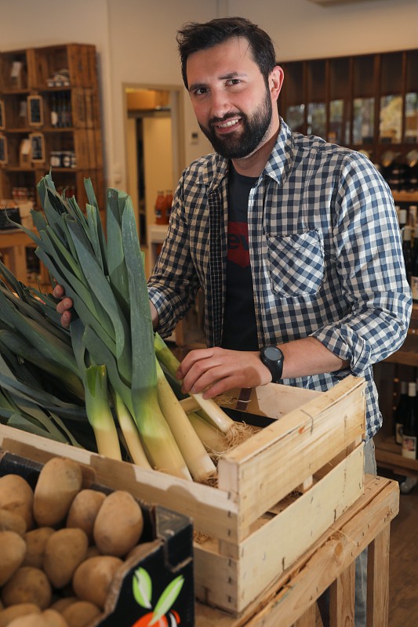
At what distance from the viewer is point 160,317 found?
185 cm

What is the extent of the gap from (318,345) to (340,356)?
6 cm

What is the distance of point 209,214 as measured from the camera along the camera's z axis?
6.24 ft

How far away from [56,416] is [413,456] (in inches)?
96.5

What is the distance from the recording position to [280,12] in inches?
296

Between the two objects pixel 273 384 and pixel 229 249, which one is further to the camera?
pixel 229 249

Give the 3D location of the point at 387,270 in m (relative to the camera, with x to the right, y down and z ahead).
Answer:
(0.42, -0.10, 1.55)

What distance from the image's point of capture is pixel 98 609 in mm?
786

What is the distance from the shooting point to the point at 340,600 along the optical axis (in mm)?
1249

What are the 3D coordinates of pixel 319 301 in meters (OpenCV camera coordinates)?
(0.28, -0.03, 1.70)

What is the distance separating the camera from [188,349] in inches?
157

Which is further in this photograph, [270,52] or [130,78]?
[130,78]

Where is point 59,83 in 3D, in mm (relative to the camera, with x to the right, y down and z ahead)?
(-1644, -2539, 7297)

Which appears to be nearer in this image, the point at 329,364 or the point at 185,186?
the point at 329,364

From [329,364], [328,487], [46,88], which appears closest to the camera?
[328,487]

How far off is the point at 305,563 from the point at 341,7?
280 inches

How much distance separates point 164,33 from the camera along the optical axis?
7750 millimetres

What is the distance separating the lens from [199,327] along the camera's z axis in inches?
169

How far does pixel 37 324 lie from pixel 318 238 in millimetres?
736

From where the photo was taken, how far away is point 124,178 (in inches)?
295

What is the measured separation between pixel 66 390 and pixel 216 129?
2.50ft

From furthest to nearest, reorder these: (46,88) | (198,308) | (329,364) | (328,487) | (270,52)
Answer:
1. (46,88)
2. (198,308)
3. (270,52)
4. (329,364)
5. (328,487)

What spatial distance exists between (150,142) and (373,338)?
899 centimetres
